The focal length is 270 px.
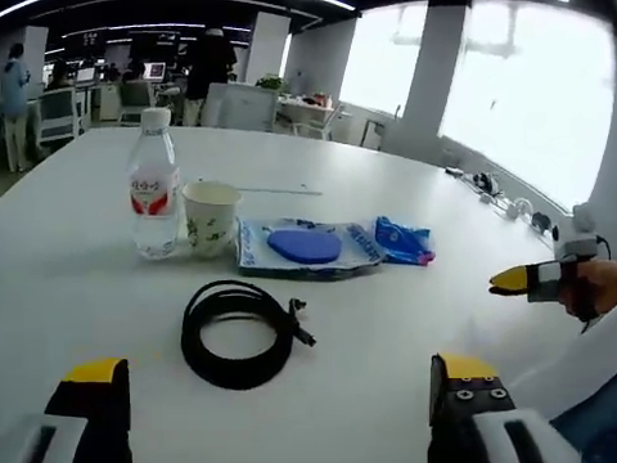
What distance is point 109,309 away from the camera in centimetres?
21.3

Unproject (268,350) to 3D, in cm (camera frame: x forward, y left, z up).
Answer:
(22.0, 3.4, -10.4)

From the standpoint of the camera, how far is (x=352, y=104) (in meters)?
3.912

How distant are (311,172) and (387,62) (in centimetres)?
357.9

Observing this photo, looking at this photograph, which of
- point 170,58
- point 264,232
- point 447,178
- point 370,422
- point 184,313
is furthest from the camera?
point 170,58

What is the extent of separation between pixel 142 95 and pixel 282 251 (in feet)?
9.026

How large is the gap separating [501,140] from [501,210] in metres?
1.360

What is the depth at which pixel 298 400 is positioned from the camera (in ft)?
0.643

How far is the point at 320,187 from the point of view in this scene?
2.102ft

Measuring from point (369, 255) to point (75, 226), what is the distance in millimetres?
453

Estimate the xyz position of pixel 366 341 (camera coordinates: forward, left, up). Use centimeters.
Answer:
(27.1, -6.5, -11.7)

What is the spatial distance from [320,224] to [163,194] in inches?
10.18

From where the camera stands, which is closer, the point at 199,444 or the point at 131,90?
the point at 199,444

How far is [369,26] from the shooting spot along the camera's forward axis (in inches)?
135.34

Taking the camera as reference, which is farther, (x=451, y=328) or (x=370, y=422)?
(x=451, y=328)

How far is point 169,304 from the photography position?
9.70 inches

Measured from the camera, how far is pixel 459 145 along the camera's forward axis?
2307mm

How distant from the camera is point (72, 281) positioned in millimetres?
221

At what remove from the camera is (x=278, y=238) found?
381mm

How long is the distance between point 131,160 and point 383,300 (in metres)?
0.344

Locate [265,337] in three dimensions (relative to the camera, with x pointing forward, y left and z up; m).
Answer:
(0.247, 0.040, -0.103)

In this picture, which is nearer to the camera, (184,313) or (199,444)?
(199,444)

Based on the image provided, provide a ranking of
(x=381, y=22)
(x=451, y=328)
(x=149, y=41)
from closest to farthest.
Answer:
(x=451, y=328) < (x=149, y=41) < (x=381, y=22)
